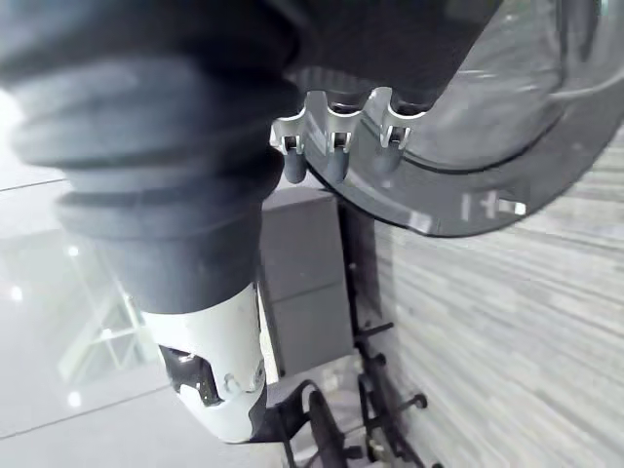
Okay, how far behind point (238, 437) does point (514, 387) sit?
77 cm
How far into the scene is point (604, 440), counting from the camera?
64 cm
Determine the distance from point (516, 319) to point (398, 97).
92 cm
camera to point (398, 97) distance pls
10 cm
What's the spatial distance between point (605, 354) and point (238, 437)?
85 cm
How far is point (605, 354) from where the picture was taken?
60 cm
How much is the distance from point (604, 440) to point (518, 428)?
26 cm
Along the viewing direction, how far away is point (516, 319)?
79 cm
